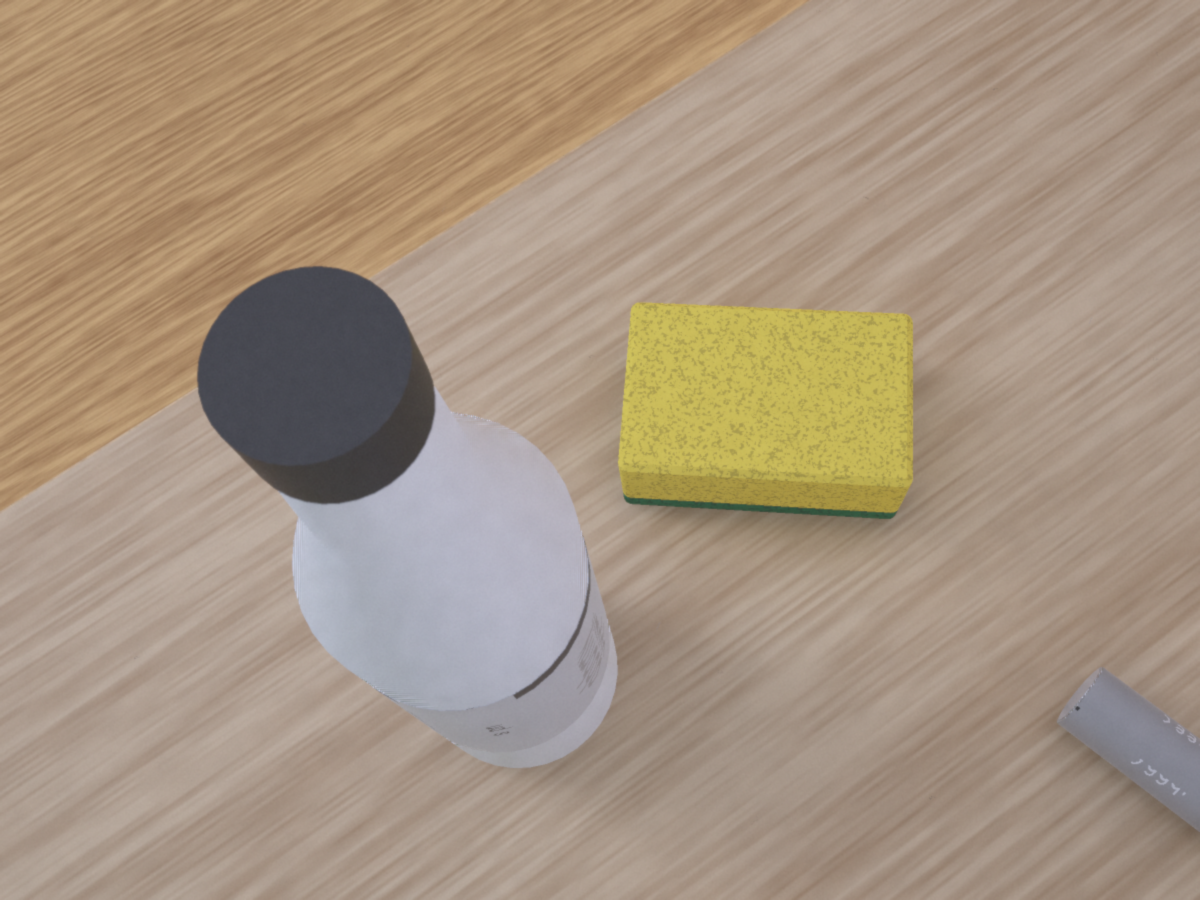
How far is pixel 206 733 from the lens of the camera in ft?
1.27

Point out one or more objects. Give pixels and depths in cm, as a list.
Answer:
- sponge (768, 410): 37.5 cm

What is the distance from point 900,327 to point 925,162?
0.09 meters

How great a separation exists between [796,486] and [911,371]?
5.0 cm

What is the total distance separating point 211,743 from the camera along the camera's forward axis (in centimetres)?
38.7

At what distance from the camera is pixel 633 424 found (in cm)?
37.7

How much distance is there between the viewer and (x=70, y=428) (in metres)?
1.10

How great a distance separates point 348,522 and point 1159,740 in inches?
10.15

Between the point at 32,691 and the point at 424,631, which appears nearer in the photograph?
the point at 424,631

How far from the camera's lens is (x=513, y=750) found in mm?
339

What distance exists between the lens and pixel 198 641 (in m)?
0.40

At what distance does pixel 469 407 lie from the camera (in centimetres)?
42.0

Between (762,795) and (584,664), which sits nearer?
(584,664)

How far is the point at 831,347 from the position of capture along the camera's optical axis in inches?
14.99

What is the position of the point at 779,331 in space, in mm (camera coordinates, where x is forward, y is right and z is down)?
(384, 55, -36)

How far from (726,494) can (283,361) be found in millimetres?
230

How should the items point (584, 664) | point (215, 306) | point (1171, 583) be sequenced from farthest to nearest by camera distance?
point (215, 306) → point (1171, 583) → point (584, 664)

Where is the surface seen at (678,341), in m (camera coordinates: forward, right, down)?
(0.385, 0.024, -0.033)
